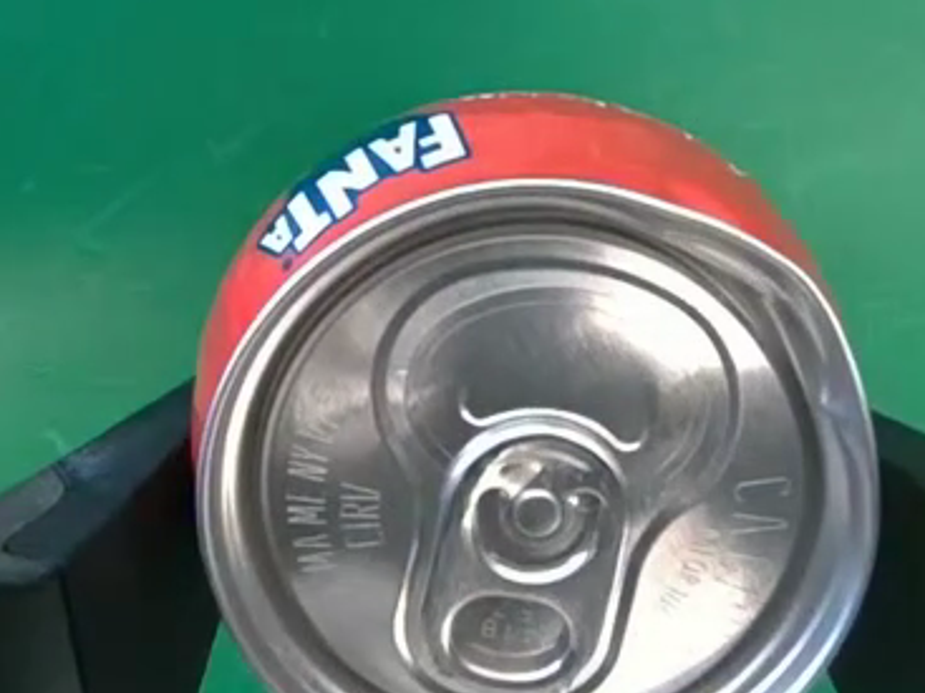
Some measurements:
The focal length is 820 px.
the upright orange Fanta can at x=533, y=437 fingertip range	43mm.
